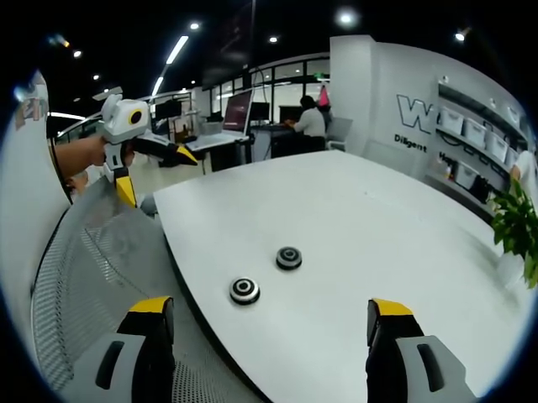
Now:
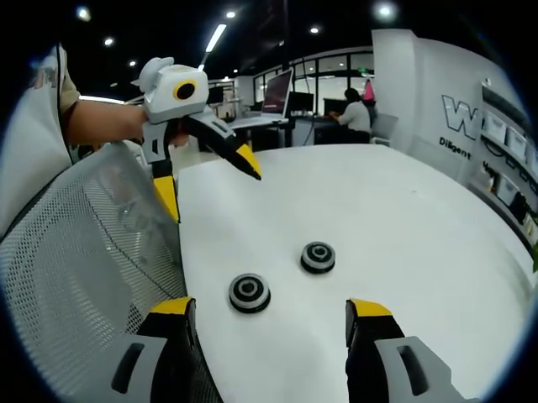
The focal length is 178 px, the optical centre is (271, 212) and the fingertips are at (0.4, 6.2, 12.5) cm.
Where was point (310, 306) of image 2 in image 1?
[289, 293]
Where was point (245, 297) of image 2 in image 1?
[242, 293]
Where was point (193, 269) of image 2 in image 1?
[190, 276]
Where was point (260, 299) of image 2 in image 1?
[253, 293]
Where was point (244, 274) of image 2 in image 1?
[237, 277]
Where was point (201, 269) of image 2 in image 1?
[196, 275]
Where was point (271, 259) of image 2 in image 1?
[249, 262]
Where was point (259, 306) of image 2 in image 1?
[253, 298]
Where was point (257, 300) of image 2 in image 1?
[251, 294]
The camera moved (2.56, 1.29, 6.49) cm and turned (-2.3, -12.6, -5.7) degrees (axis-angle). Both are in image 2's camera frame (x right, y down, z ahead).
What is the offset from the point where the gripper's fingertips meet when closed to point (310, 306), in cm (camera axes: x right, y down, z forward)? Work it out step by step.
Same point in image 1: (289, 293)
Lens distortion: too large to triangulate
Depth ≈ 17.0 cm
Right of the camera ≈ 4.2 cm
Down from the camera ≈ 10.1 cm
From the fingertips = (right, down, depth) - fingertips = (4.2, 10.1, 17.0) - (0.4, 6.2, 12.5) = (3.8, 3.9, 4.5) cm
Is that point where the fingertips would close? no
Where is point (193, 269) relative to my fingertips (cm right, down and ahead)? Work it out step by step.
Same point in image 1: (190, 276)
Lens distortion: too large to triangulate
Depth ≈ 21.0 cm
Right of the camera ≈ -10.2 cm
Down from the camera ≈ 7.4 cm
From the fingertips = (right, down, depth) - fingertips = (-10.2, 7.4, 21.0) - (0.4, 6.2, 12.5) = (-10.6, 1.2, 8.5) cm
Is that point where the fingertips would close? no
